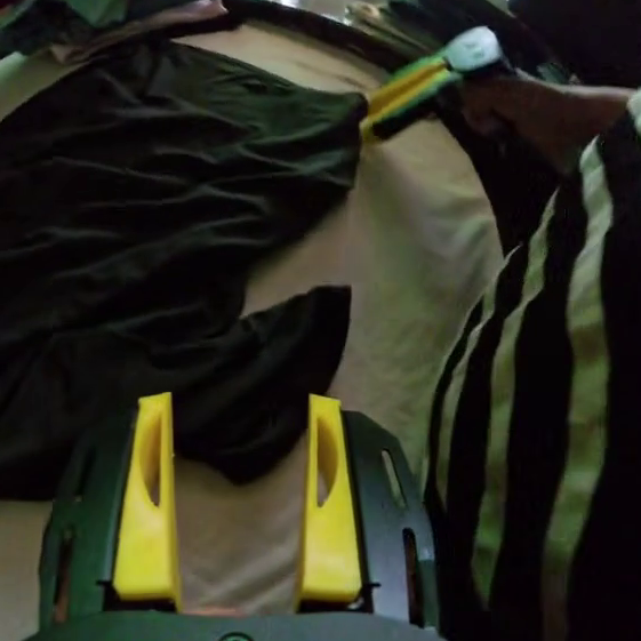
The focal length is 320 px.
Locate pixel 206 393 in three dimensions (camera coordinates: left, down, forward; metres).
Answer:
(0.080, 0.050, 0.212)

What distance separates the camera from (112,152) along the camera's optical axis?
0.273 m

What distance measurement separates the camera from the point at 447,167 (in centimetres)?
43.0

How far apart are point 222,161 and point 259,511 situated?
0.316 m

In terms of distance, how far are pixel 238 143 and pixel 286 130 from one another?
0.223 feet

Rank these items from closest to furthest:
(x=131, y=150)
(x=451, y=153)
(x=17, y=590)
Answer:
1. (x=17, y=590)
2. (x=131, y=150)
3. (x=451, y=153)

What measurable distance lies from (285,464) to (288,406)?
0.142ft

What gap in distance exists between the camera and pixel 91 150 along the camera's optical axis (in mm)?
266

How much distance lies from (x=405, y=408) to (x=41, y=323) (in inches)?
12.30

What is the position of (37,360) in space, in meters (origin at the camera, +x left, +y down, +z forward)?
(0.216, 0.019, 0.184)

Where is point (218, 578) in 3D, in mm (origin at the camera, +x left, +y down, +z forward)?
(65, 181, 169)

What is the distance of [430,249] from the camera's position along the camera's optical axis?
349mm

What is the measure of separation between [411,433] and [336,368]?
0.283 ft

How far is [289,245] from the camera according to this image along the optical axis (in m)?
0.294

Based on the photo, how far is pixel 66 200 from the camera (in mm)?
243

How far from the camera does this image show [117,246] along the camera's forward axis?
0.793ft

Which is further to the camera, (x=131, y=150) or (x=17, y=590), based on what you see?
(x=131, y=150)

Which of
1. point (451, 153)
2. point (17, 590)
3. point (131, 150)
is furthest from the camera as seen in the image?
point (451, 153)

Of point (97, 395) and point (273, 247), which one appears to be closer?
point (97, 395)

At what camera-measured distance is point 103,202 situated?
0.252 m

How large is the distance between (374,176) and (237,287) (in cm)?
22.3

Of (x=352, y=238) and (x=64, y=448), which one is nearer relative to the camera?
(x=64, y=448)

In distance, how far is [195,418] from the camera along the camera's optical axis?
19.8cm
